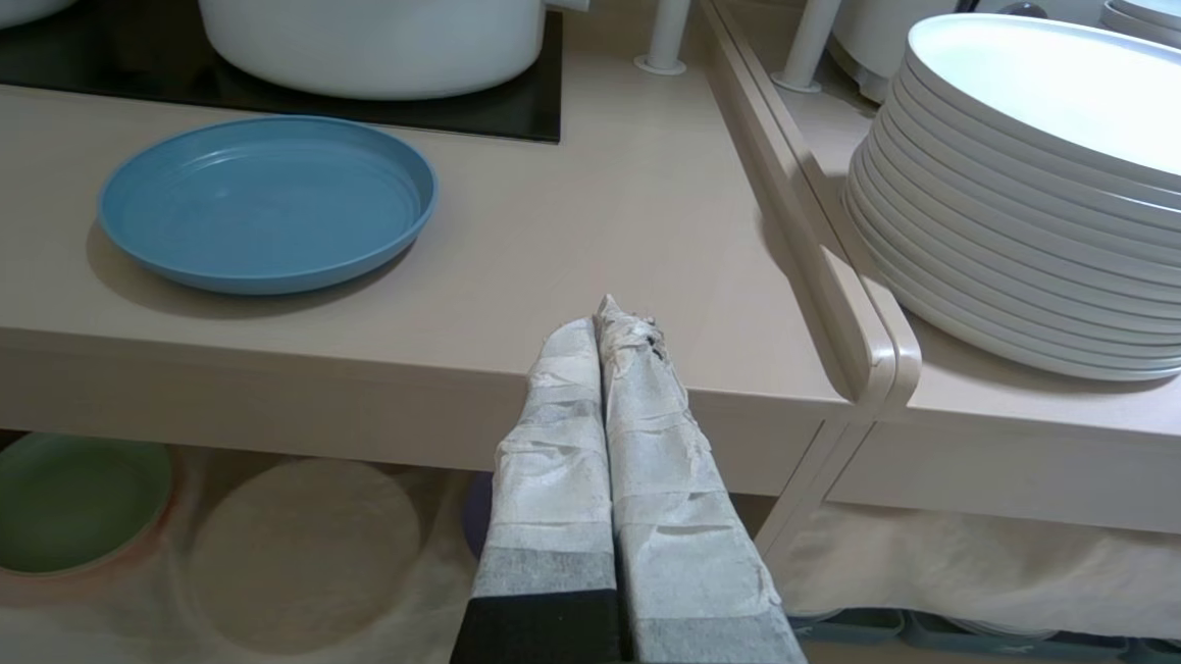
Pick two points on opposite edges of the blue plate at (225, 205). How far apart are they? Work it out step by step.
True span ~ 19.1 cm
Opposite edges: (99, 205), (433, 205)
Span in the image = 433 - 99 = 334 px
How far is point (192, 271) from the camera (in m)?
0.341
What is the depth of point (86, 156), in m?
0.447
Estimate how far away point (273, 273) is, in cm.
34.7
